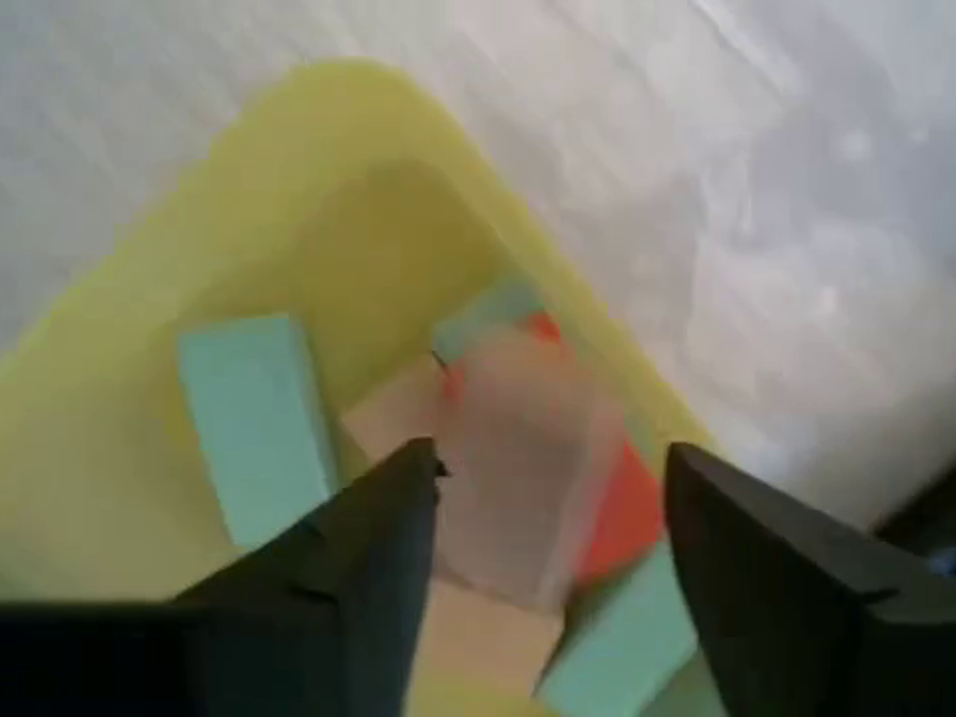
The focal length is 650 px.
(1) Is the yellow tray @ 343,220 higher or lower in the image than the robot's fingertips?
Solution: Higher
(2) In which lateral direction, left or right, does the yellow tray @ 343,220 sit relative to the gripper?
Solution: Left
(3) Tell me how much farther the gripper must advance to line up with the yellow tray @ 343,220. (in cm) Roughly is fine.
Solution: Around 8 cm
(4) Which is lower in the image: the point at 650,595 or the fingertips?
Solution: The point at 650,595
